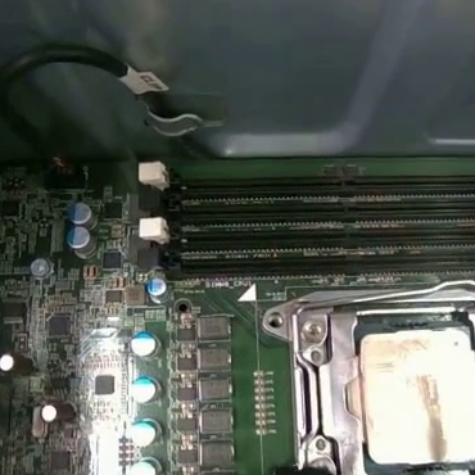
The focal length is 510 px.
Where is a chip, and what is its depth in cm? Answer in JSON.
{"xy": [213, 328], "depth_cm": 17.2}
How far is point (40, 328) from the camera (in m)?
0.176
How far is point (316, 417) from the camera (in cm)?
16.9
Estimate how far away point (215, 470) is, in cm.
16.6
